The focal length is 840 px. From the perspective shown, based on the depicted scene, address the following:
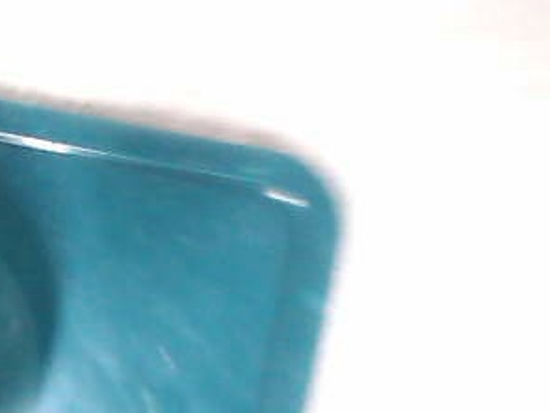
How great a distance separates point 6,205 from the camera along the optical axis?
0.229m

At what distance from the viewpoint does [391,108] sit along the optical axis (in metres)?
0.247

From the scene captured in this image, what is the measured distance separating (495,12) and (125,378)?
14.7cm

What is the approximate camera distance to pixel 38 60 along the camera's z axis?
0.758ft

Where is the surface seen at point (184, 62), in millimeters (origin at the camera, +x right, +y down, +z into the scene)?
(-25, -40, 237)

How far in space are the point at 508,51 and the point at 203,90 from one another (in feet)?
0.284

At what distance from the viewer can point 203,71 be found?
9.38 inches

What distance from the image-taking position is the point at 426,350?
251 millimetres

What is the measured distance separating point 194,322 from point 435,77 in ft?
0.320

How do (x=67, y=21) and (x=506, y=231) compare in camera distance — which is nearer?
(x=67, y=21)

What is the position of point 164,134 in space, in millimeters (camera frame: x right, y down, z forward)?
(-31, -20, 232)

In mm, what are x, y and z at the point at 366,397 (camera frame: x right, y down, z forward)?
(27, 57, 249)

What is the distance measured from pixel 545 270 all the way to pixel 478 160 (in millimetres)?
38

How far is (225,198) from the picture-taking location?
23.6 cm

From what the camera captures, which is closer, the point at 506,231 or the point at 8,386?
the point at 8,386

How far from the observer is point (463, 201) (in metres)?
0.251

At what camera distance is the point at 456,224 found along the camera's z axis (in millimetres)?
251

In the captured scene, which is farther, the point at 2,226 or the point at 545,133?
the point at 545,133

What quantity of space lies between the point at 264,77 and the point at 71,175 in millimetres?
61

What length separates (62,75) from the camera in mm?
232

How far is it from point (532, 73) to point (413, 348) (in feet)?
0.279
